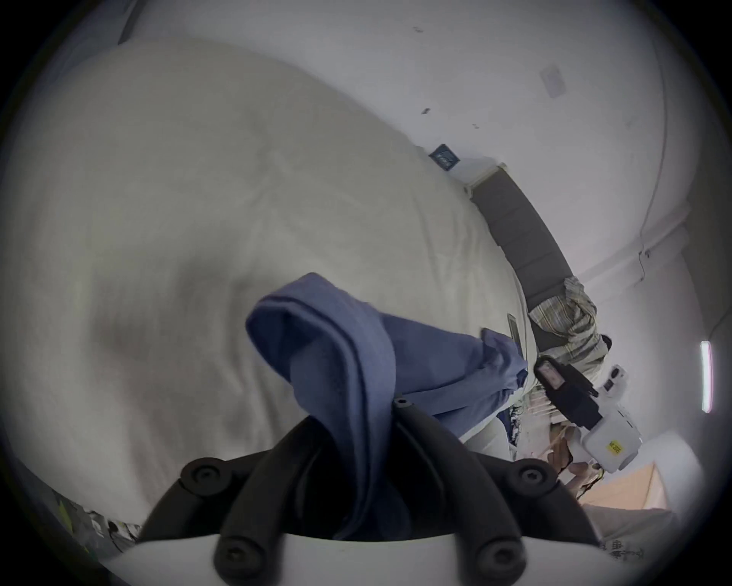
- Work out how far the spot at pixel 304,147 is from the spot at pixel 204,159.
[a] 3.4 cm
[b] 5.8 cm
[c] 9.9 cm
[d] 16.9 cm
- d
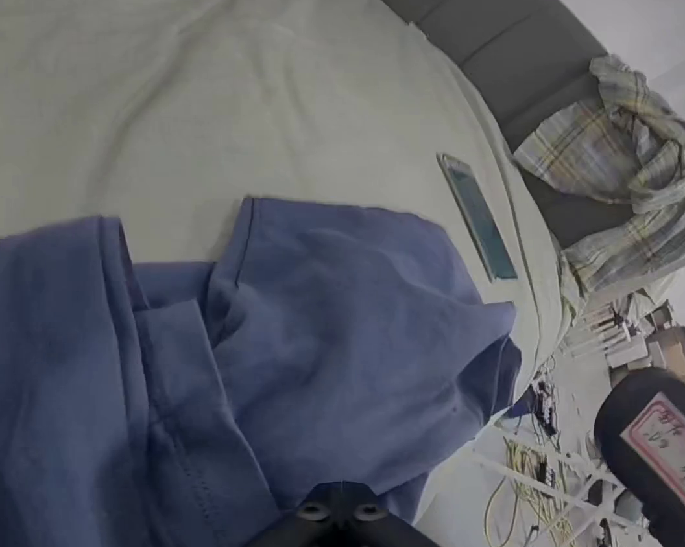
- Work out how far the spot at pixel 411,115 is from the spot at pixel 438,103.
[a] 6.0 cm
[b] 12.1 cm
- b
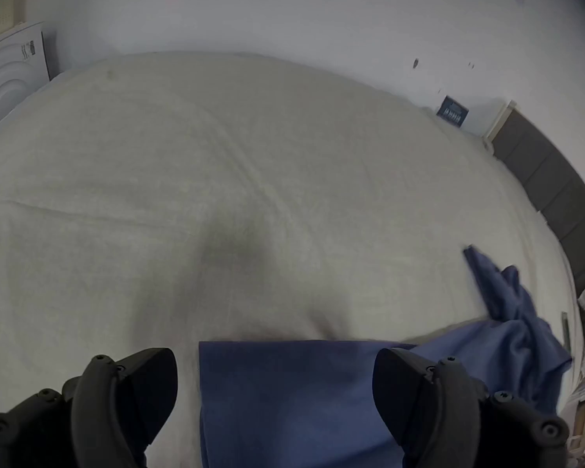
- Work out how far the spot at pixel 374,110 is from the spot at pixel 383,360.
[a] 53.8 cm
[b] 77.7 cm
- a
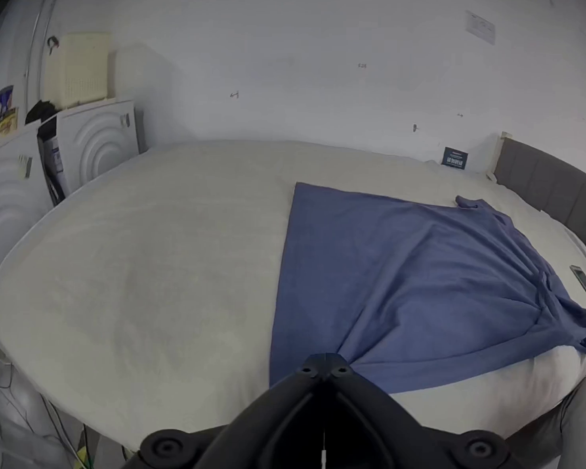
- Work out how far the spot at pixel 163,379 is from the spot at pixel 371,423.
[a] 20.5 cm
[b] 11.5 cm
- a
